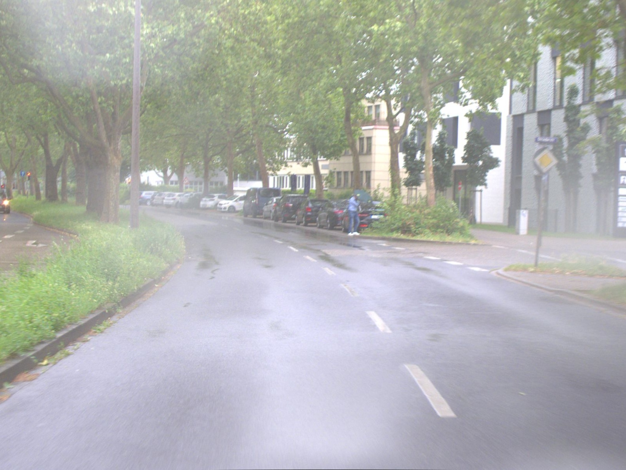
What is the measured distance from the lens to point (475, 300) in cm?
1986

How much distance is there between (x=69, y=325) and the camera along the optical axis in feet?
46.5

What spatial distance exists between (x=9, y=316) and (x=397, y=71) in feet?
158

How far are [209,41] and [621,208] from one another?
63.9 feet

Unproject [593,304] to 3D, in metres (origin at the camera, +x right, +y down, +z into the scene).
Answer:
(4.07, 1.00, 19.40)

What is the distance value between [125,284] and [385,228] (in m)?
33.5

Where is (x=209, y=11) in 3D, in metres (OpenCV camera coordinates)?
(-3.80, -8.13, 49.22)

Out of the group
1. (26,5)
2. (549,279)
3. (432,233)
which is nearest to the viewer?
(549,279)

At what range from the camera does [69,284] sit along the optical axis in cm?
1622

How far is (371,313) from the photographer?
1761cm

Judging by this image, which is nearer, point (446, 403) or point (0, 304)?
point (446, 403)

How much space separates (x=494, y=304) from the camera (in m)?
19.1

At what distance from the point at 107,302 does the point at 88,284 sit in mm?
490

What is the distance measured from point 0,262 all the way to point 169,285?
27.4 feet

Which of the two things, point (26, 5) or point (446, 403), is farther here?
point (26, 5)

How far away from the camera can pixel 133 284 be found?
1909 centimetres

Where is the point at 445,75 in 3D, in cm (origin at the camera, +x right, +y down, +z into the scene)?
(530, -632, 5347)

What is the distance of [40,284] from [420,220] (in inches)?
1369

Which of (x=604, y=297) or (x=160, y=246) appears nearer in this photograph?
(x=604, y=297)

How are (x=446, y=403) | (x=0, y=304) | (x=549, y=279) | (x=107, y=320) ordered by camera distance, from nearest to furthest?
(x=446, y=403)
(x=0, y=304)
(x=107, y=320)
(x=549, y=279)

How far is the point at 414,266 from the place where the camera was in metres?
29.0

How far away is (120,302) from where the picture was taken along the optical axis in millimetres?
17737

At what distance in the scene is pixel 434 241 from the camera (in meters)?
42.5
